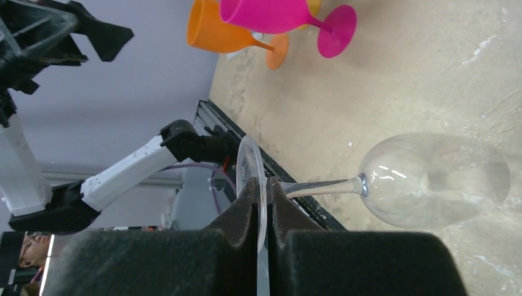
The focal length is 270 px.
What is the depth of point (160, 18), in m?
0.720
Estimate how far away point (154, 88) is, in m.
0.791
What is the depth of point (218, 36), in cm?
42.7
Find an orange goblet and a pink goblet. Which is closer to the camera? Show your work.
Orange goblet: pixel (216, 36), depth ≈ 42.8 cm
Pink goblet: pixel (271, 16), depth ≈ 30.8 cm
Depths: 30.8 < 42.8
Closer: pink goblet
